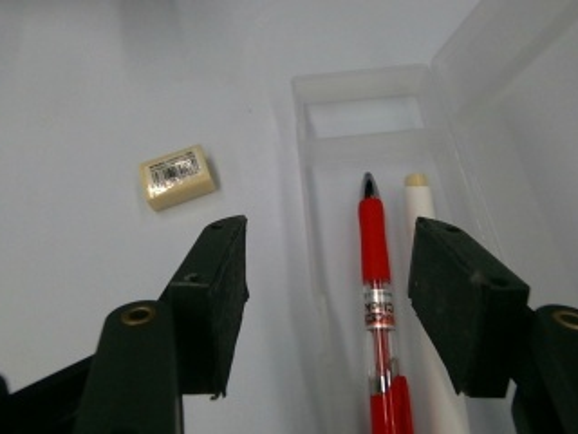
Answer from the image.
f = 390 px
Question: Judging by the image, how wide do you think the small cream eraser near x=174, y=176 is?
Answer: 3.2 centimetres

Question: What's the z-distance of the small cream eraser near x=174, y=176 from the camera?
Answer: 18.9 centimetres

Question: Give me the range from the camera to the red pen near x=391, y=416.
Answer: 13.8 centimetres

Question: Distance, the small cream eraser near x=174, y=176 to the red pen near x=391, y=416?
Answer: 13.8 centimetres

